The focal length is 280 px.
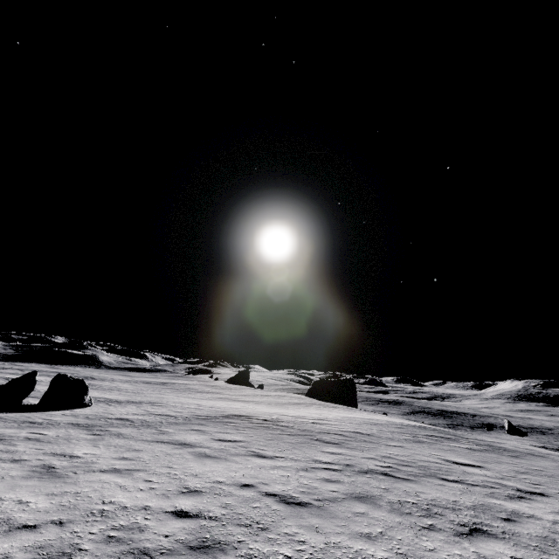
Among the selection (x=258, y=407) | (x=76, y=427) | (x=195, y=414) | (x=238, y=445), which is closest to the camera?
(x=238, y=445)

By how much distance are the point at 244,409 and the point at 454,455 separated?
18.1 meters

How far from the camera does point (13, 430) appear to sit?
34.2 feet

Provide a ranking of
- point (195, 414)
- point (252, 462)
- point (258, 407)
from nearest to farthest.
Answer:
point (252, 462) < point (195, 414) < point (258, 407)

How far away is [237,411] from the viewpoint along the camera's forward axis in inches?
920

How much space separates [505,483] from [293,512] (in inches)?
329

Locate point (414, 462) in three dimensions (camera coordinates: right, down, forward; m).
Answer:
(5.09, 6.90, 10.54)

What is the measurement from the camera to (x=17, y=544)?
3803mm

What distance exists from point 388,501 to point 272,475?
2.89m

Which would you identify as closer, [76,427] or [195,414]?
[76,427]

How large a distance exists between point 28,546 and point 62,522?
2.22 feet

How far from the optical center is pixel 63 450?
27.4 feet

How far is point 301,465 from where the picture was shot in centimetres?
859

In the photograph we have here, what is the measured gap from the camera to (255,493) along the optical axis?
246 inches

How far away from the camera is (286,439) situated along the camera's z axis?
12.4m

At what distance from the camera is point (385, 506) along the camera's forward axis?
6266 millimetres

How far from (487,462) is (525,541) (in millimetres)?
9292

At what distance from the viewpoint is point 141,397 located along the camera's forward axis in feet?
108

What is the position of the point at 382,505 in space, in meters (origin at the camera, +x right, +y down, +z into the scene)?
(2.31, 5.08, 6.29)

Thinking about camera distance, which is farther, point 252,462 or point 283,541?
point 252,462

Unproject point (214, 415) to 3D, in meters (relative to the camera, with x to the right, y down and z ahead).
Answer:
(-4.66, 9.73, 20.03)

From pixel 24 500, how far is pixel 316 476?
6421 millimetres

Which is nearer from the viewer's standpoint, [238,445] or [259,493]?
[259,493]
